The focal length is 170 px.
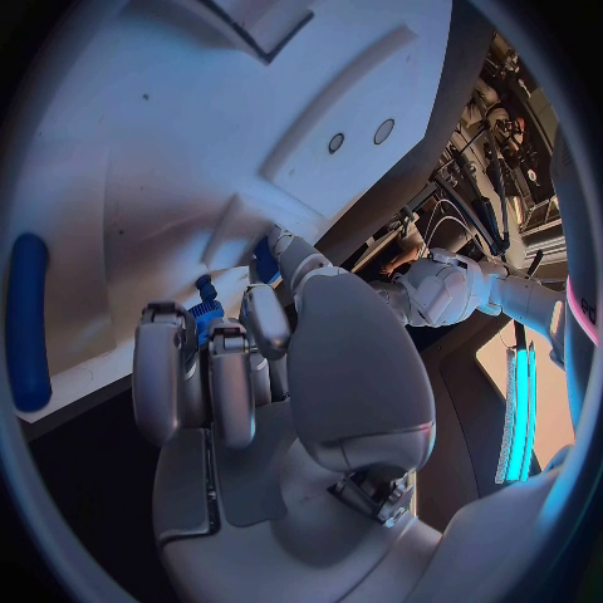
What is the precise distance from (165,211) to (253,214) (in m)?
0.053

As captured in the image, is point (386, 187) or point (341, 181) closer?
point (341, 181)

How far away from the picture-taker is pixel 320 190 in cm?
12.2

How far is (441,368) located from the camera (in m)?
1.853

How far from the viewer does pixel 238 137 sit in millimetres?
59

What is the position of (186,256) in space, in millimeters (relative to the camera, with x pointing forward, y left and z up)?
(95, 72, 23)

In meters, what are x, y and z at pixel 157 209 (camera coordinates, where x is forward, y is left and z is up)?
(0.057, 0.063, 0.033)

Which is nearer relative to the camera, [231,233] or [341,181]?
[231,233]

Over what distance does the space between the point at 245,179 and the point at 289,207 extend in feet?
0.163

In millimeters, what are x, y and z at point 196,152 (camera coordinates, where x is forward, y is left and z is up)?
(52, 41, 49)

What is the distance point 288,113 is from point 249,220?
0.186 feet

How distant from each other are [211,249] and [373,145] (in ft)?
0.456

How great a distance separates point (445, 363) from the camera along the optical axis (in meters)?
1.856

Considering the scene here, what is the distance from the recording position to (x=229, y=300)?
0.200 metres

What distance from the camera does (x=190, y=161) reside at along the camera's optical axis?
5.3cm

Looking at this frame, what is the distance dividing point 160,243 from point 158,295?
44 millimetres

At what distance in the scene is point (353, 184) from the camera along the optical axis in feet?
0.481

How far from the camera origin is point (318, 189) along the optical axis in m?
0.118

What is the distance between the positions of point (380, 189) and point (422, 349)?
3.127 m

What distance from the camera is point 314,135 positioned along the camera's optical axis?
7.3cm

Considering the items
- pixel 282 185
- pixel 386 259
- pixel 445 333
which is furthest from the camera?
pixel 445 333

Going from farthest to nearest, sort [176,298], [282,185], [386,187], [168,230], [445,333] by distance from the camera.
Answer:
[445,333], [386,187], [176,298], [282,185], [168,230]
